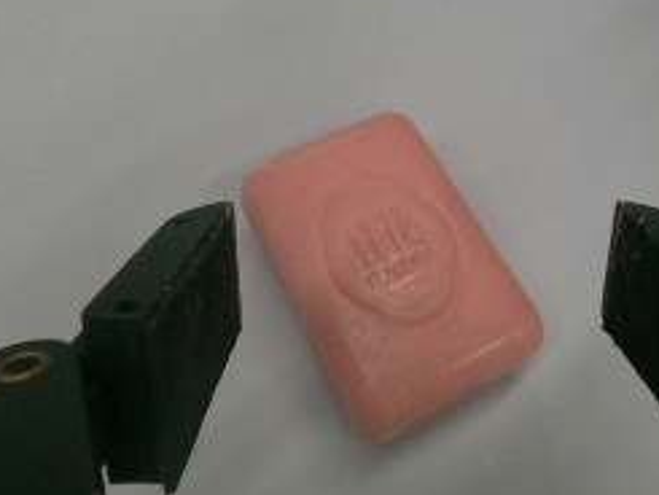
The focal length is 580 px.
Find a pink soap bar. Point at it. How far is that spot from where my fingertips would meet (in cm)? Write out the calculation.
Where the fingertips would meet: pixel (413, 240), depth ≈ 11.2 cm
Pink soap bar: pixel (418, 313), depth ≈ 13.9 cm
Forward = object depth − fingertip depth = 13.9 − 11.2 = 2.7 cm
Right of the fingertips ≈ 0.4 cm
Down from the fingertips ≈ 1.9 cm
Distance = √(forward² + right² + down²) = √(2.7² + 0.4² + 1.9²) = 3.3 cm
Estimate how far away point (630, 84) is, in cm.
20.7
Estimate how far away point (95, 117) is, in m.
0.190
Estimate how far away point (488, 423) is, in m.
0.154
